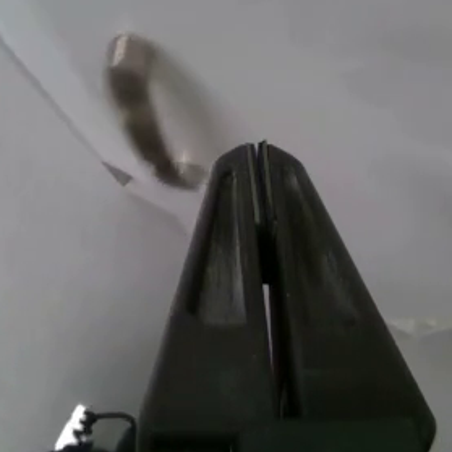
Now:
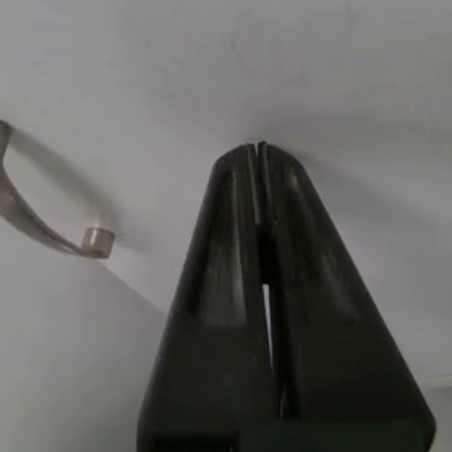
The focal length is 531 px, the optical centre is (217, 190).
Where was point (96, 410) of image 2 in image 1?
[125, 339]
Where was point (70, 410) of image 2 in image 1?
[101, 337]
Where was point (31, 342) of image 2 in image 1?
[66, 272]
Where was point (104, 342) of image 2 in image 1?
[136, 276]
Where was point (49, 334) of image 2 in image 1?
[83, 266]
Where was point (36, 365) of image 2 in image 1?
[70, 293]
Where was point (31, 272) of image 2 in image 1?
[68, 207]
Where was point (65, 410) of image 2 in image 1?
[96, 337]
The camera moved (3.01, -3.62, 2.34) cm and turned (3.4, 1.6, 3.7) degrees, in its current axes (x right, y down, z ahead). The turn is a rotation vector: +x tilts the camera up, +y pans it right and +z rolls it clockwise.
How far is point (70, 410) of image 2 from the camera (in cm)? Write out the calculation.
Same point in image 1: (101, 337)
Lens distortion: small
Corrected for the turn = (101, 337) rotated by (-3.4, -1.6, -3.7) degrees = (94, 380)
Shift in y = 380 - 410 = -30 px
Pixels from centre = 380 - 190 = 190 px
Depth = (focal length × move down - pixels from centre × move ahead) / shift = (531 × (-3.62) - 190 × 2.34) / (-30) = (-1922.22 - 444.6) / (-30) = -2366.82 / (-30) = 78.9 cm
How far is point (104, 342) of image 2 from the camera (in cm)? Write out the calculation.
Same point in image 1: (136, 276)
Lens distortion: small
Corrected for the turn = (136, 276) rotated by (-3.4, -1.6, -3.7) degrees = (127, 315)
Shift in y = 315 - 342 = -27 px
Pixels from centre = 315 - 190 = 125 px
Depth = (focal length × move down - pixels from centre × move ahead) / shift = (531 × (-3.62) - 125 × 2.34) / (-27) = (-1922.22 - 292.5) / (-27) = -2214.72 / (-27) = 82.0 cm
